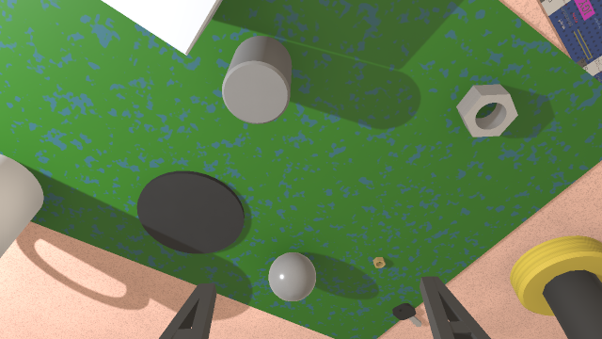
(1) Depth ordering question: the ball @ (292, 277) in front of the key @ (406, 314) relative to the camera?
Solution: yes
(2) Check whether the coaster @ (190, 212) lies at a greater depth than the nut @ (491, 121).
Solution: yes
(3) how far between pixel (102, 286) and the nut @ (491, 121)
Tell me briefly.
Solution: It's about 38.9 cm.
